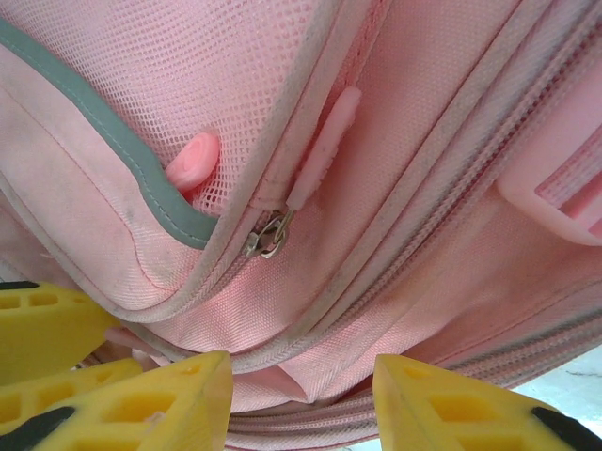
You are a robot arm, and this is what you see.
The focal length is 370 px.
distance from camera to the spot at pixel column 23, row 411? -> Maybe 11.0 cm.
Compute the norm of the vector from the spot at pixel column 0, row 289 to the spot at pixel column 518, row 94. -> It comes to 18.9 cm.
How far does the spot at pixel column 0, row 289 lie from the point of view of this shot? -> Somewhere near 15.0 cm.
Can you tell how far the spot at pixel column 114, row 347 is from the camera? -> I'd estimate 16.7 cm.
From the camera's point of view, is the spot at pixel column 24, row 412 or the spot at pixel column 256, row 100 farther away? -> It would be the spot at pixel column 24, row 412.
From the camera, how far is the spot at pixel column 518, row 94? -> Looks like 6.8 cm.
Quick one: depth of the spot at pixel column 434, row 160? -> 7.6 cm.
